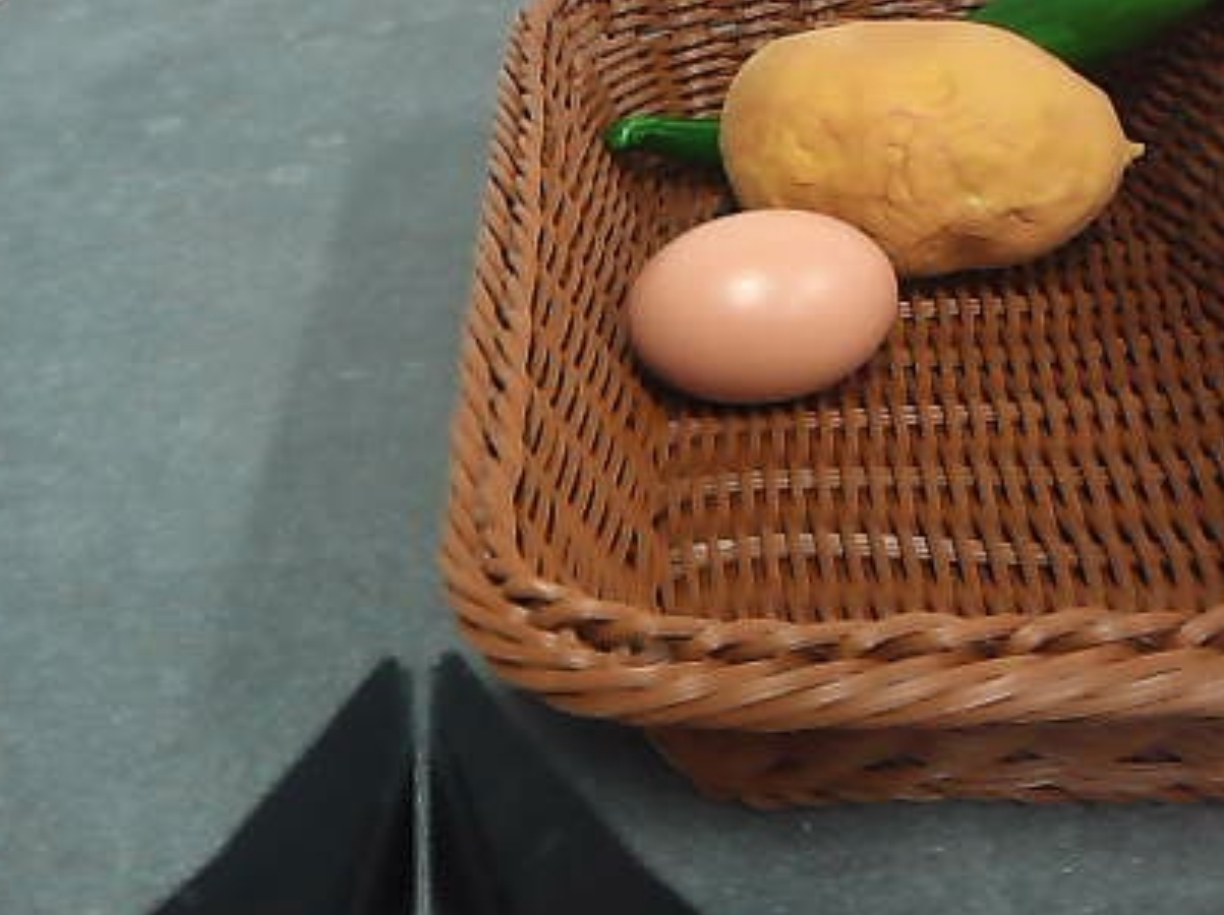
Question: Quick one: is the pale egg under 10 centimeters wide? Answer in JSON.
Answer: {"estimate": true}

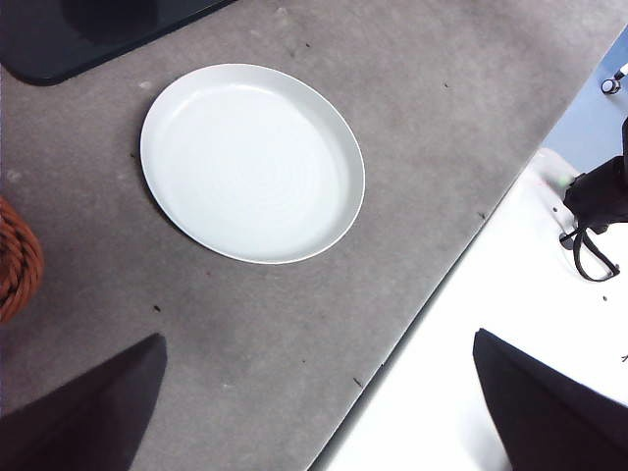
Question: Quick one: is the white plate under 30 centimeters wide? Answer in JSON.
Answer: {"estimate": true}

